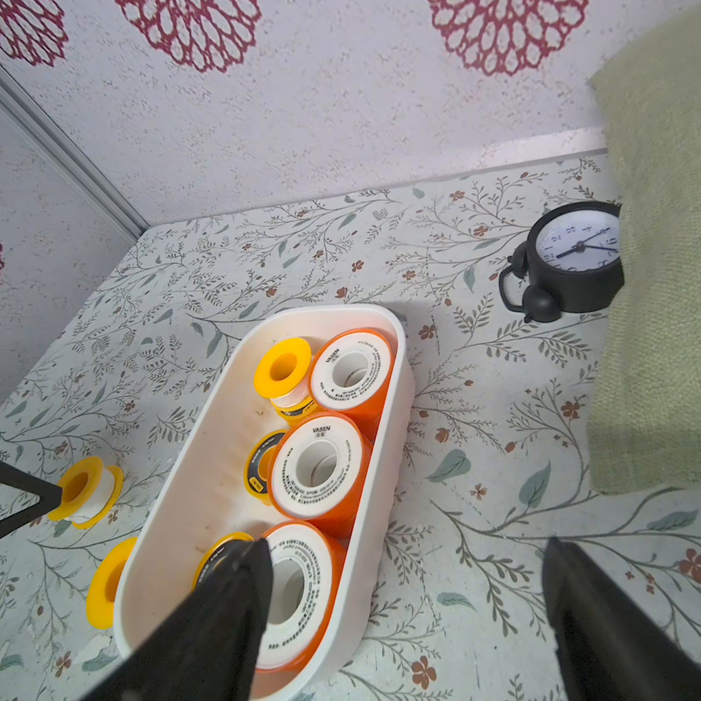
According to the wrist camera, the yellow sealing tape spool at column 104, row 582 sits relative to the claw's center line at 20.3 centimeters down.
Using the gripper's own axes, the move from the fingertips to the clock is 13.5 centimeters to the right, 0.1 centimeters up and 26.5 centimeters forward.
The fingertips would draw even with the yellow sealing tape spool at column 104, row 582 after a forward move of 12.9 centimeters.
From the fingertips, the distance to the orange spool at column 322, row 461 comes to 20.0 centimeters.
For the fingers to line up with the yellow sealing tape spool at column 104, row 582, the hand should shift 23.4 centimeters to the left.
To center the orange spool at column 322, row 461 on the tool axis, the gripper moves 6.1 centimeters to the left and 11.0 centimeters down.
